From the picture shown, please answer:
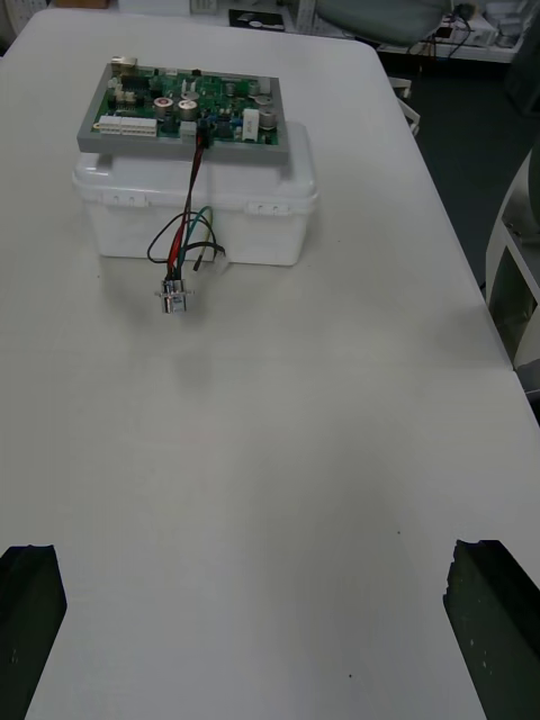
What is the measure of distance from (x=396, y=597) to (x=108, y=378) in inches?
12.35

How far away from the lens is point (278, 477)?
0.39m

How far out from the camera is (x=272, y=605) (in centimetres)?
32.6

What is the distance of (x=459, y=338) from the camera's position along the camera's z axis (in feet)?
1.66

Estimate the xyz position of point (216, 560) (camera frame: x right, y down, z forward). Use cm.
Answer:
(-3.8, 15.7, 34.0)

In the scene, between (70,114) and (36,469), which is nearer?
(36,469)

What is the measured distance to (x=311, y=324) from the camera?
49.2 centimetres

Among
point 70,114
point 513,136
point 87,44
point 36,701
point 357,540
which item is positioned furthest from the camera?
point 513,136

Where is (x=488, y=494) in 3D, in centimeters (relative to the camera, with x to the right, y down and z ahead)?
(20.1, 12.3, 39.6)

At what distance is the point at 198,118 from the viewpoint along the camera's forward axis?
42.3 centimetres

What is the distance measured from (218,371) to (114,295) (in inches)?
6.01

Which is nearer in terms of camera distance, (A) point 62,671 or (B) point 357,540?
(A) point 62,671

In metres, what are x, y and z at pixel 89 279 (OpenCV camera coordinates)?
(-0.199, -0.089, 0.496)

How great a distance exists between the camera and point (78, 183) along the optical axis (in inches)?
16.82

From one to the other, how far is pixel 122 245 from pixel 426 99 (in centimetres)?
254.9

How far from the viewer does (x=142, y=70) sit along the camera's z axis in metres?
0.46

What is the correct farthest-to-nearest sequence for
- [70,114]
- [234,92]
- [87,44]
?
[87,44] → [70,114] → [234,92]

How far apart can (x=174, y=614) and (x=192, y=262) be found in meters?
0.37

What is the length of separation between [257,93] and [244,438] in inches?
14.23

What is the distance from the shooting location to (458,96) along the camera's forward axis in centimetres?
247.7

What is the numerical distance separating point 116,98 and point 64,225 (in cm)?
17.7

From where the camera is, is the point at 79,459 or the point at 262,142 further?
the point at 262,142

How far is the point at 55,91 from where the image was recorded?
0.73m
